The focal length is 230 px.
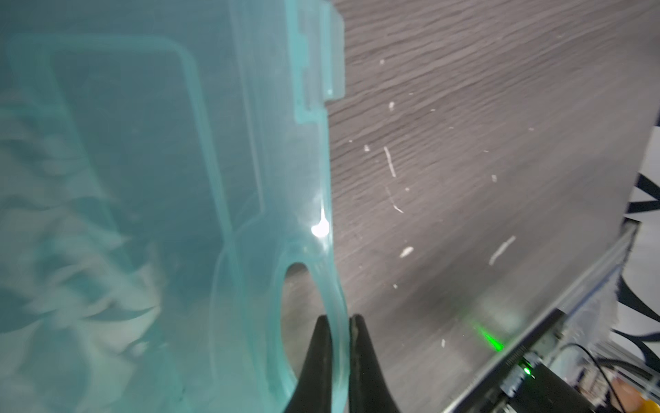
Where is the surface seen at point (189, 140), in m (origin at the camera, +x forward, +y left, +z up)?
(0.070, 0.043, 0.017)

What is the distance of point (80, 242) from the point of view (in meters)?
0.070

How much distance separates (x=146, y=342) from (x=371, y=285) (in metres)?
0.105

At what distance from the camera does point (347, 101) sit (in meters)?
0.092

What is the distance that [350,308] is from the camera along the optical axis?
13.3 cm

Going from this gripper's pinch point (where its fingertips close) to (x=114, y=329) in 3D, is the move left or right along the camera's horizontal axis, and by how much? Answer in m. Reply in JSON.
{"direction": "left", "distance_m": 0.079}

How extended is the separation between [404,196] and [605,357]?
76.4cm

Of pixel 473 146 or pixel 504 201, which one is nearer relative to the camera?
pixel 473 146

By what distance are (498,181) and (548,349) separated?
1.002 feet

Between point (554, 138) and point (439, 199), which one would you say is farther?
point (554, 138)

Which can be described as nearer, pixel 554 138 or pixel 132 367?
pixel 132 367

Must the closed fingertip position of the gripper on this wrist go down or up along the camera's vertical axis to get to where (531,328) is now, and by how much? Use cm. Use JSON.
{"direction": "down", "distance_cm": 10.3}

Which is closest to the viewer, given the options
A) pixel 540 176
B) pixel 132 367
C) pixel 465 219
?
pixel 132 367

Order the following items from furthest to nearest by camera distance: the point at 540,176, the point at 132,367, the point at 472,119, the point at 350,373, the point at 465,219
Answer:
the point at 540,176 > the point at 465,219 > the point at 472,119 > the point at 132,367 > the point at 350,373

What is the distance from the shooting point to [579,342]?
0.428 metres

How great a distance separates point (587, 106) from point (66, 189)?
1.021ft

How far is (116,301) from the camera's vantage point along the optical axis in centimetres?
8.1

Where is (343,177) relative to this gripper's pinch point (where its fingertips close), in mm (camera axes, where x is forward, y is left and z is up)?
(8, -5, 60)

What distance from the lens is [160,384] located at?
0.098 metres

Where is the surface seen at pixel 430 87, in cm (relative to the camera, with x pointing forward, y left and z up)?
(11.0, -4.6, 5.0)

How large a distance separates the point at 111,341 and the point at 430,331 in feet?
0.631

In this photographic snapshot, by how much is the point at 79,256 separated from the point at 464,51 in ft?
0.560

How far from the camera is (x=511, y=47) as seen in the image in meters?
0.125

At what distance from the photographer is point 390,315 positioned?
5.97 inches

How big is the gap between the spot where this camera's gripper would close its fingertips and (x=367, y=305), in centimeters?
4.9

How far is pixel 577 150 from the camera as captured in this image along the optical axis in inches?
7.83

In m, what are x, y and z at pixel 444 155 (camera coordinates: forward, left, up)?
(0.128, -0.062, 0.023)
